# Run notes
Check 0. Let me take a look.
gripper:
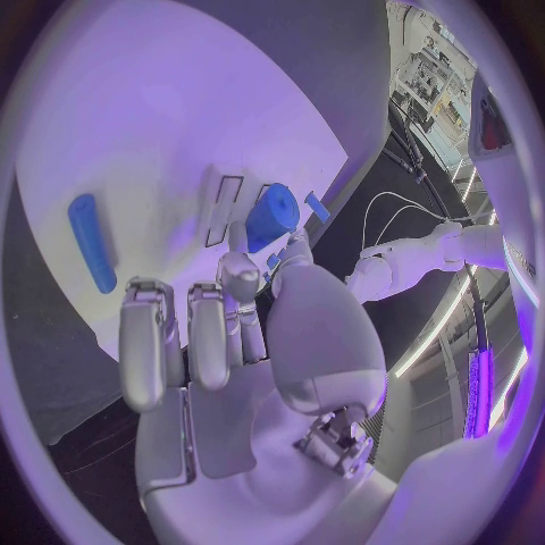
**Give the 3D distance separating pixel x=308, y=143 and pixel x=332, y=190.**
215 millimetres

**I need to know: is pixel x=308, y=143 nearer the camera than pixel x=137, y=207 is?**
No

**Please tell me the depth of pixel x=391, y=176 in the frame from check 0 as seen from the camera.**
486 millimetres

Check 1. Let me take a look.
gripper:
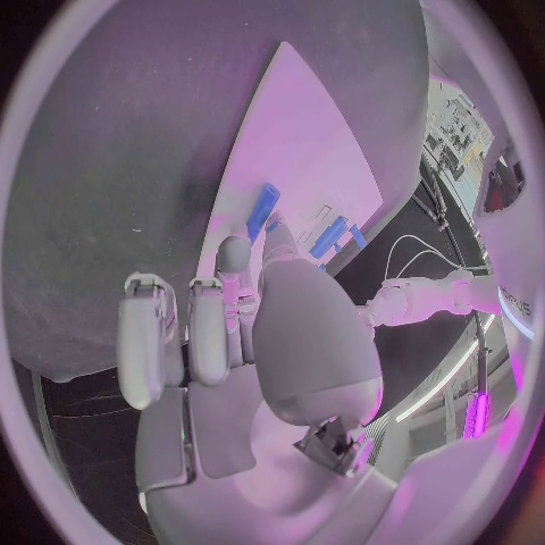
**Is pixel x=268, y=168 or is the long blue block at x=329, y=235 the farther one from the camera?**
The long blue block at x=329, y=235

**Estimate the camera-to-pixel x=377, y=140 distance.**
133 millimetres

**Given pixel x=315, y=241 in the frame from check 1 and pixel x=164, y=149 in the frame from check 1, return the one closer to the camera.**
Pixel x=164, y=149 in the frame from check 1

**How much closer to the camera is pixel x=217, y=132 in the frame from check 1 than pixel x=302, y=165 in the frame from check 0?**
91 millimetres

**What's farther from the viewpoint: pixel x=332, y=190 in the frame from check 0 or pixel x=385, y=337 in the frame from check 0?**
Pixel x=385, y=337 in the frame from check 0

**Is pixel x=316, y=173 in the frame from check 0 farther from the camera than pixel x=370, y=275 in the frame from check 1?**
No

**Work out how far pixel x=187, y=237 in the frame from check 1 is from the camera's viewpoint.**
118 millimetres

